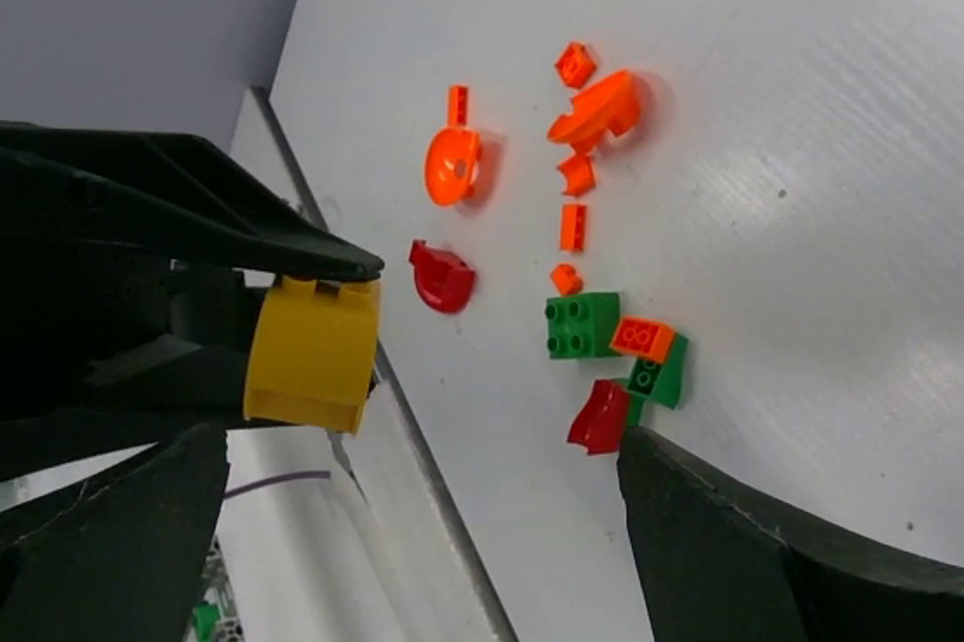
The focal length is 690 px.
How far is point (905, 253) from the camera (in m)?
0.228
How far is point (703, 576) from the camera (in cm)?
9.9
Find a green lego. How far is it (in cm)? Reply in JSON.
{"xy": [583, 321], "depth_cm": 32.7}
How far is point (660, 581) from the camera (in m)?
0.120
